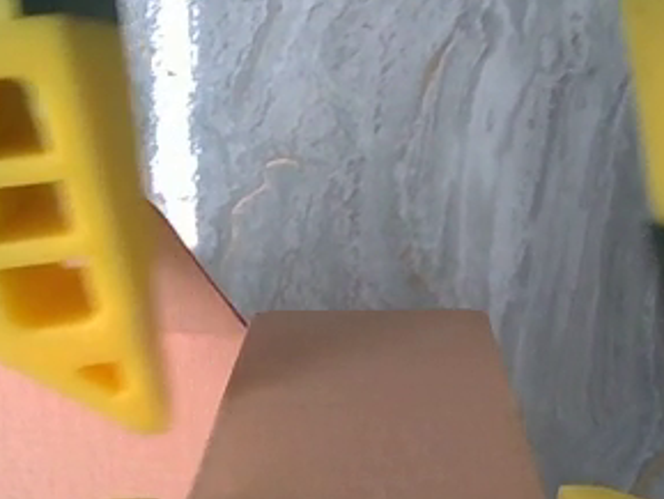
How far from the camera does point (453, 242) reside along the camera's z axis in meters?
0.269

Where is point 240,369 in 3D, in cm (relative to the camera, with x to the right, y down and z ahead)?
(-1.3, 1.7, 13.2)

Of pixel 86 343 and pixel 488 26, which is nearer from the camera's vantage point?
pixel 86 343

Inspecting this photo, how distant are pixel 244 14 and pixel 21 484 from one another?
0.544 feet

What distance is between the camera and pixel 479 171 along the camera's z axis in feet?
0.880

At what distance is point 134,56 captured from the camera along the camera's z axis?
0.971ft

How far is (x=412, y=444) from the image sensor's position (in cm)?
10.6

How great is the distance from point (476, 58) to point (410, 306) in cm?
7.8

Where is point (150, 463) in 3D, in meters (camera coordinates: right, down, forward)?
(-0.034, 0.040, 0.173)

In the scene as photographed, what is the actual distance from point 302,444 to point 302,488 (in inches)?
0.41

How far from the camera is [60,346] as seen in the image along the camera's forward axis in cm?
11.3

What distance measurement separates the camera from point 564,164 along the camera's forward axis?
0.262 m

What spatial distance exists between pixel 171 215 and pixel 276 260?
39mm

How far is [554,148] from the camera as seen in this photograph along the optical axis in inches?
10.37

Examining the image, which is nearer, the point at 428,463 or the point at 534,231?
the point at 428,463

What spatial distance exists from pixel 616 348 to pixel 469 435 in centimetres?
16.3

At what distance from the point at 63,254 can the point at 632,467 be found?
19.9 cm

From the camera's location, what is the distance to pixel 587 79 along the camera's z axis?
26.2 centimetres

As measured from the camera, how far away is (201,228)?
0.942ft

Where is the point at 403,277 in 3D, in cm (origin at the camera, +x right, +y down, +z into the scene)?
(2.2, 0.8, 27.2)
